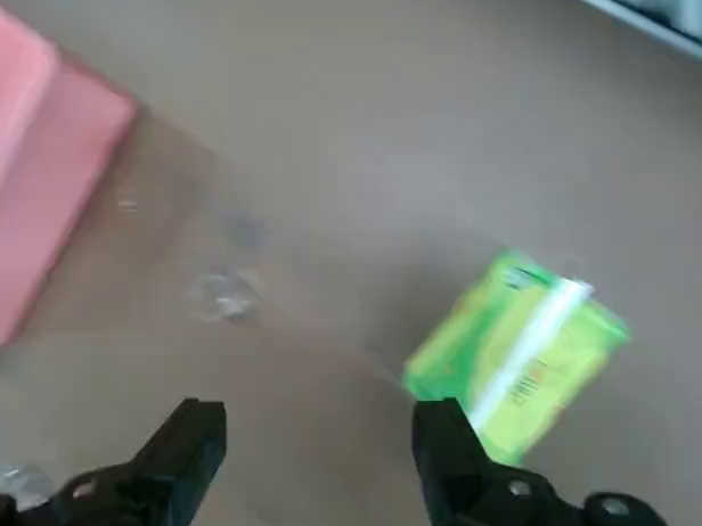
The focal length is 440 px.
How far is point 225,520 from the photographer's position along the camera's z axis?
1.355 ft

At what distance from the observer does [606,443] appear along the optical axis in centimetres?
33.7

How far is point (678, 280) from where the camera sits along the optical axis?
1.063ft

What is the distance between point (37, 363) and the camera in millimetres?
462

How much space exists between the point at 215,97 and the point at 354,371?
0.283 meters

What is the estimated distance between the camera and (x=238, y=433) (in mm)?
409

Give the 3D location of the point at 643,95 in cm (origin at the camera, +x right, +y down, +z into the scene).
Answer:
(21.8, -12.6, 32.8)

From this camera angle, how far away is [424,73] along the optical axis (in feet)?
1.202

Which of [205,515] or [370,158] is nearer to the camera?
[370,158]

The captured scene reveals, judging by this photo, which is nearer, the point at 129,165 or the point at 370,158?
the point at 370,158

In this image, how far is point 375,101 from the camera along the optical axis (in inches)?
14.82

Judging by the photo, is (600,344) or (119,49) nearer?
(600,344)

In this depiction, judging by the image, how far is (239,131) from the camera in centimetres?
40.6

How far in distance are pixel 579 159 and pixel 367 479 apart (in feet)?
1.040

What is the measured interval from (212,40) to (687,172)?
0.413 meters

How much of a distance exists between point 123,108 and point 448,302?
349 mm

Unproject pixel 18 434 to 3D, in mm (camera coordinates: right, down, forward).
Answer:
(-359, 185, 469)

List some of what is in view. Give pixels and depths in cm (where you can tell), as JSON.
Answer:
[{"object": "pack", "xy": [519, 354], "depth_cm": 28.7}, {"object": "faint glass ring", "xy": [220, 296]}]
